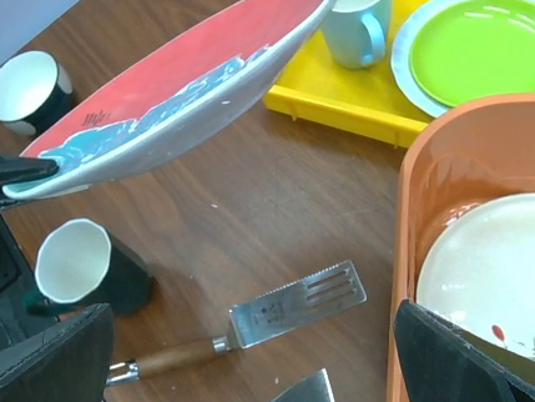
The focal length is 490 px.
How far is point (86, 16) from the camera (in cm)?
75.3
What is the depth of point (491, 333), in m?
0.422
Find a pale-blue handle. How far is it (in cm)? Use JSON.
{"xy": [371, 24], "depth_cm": 48.8}
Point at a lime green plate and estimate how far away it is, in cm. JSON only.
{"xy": [490, 45], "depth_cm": 51.1}
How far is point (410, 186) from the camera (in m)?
0.352
